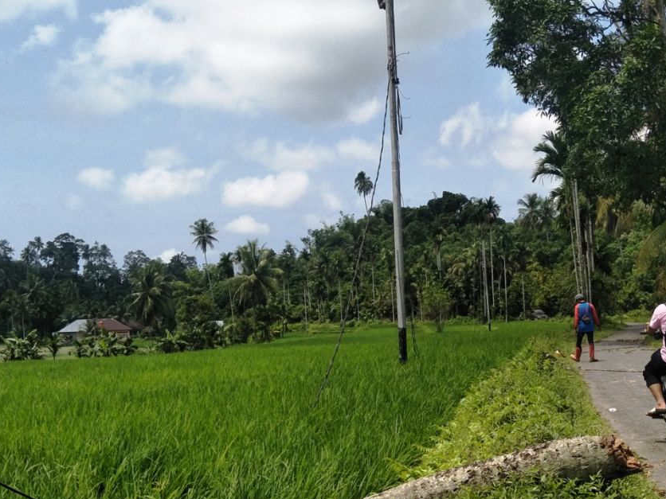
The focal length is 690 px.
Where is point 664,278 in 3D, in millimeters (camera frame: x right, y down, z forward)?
(12987, 1123, 28204)

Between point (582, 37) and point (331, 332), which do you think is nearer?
point (582, 37)

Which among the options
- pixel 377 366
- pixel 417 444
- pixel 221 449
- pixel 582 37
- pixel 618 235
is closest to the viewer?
pixel 221 449

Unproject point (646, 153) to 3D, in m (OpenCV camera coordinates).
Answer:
(9.08, -2.81, 20.80)

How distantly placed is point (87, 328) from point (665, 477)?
62768 millimetres

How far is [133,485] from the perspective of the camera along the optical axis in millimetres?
4021

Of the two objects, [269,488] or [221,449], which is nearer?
[269,488]

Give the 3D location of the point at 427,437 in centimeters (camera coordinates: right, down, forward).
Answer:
(83, 167, 621)

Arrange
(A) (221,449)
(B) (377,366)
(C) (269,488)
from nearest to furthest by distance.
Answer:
(C) (269,488) < (A) (221,449) < (B) (377,366)

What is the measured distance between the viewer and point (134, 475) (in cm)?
423

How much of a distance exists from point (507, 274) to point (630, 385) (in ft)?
193

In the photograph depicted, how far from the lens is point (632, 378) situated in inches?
449

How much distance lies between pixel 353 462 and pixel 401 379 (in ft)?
16.8

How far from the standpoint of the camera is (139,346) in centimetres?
4626

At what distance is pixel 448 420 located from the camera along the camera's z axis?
24.0 ft

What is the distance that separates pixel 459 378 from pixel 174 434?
587cm

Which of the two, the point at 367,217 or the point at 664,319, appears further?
the point at 367,217

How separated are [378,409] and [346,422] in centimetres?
90

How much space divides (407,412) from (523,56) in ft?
60.7

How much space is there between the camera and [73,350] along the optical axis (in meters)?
39.1

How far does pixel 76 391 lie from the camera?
9641 millimetres

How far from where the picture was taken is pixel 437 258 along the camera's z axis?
2651 inches

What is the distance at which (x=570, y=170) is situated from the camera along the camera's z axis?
74.2 feet
